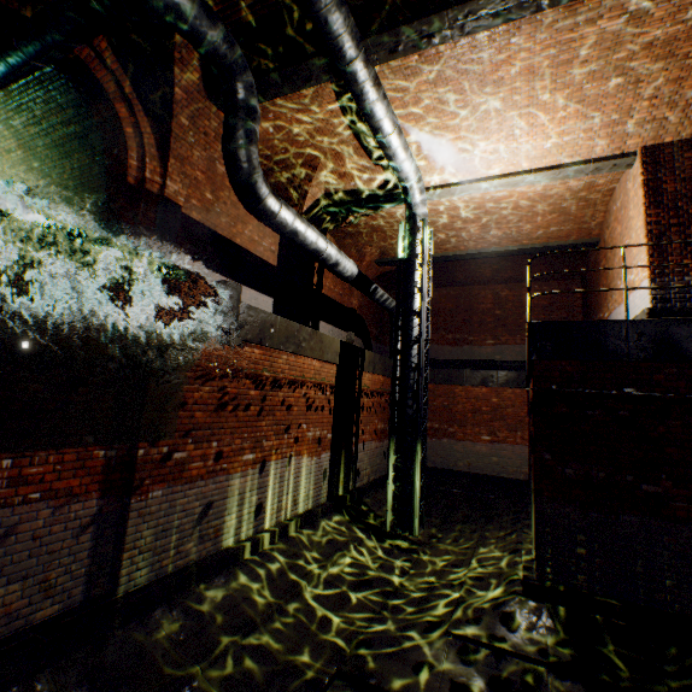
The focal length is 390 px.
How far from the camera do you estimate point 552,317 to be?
59.1ft

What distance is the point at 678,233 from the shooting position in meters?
8.25

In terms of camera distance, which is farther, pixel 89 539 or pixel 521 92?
pixel 521 92

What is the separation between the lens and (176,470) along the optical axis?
18.8ft

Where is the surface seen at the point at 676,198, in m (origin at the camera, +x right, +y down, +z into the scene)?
(7.06, -3.17, 8.34)

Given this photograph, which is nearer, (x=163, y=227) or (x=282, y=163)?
(x=163, y=227)

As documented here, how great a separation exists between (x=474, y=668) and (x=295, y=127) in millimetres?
10594

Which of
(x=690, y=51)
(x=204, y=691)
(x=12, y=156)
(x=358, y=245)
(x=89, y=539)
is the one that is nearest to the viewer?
(x=204, y=691)

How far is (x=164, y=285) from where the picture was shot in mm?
5342

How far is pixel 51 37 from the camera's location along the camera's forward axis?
5779 millimetres

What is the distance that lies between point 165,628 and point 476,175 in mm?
11213

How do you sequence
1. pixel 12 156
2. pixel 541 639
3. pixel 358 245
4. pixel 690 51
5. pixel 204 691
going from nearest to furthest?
pixel 204 691 < pixel 541 639 < pixel 690 51 < pixel 12 156 < pixel 358 245

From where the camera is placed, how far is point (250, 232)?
10.7 meters

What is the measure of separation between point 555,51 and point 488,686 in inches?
386

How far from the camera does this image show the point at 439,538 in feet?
34.7

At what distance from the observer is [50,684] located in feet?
12.6

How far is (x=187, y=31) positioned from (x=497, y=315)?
666 inches

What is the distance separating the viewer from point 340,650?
18.4ft

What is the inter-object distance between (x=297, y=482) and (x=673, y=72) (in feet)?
36.1

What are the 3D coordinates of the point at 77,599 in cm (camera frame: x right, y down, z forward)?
(-322, 303, 465)

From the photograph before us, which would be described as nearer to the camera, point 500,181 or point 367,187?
point 500,181

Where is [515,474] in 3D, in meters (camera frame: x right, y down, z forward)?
(6.70, 5.06, 15.76)

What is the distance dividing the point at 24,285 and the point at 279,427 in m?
5.21
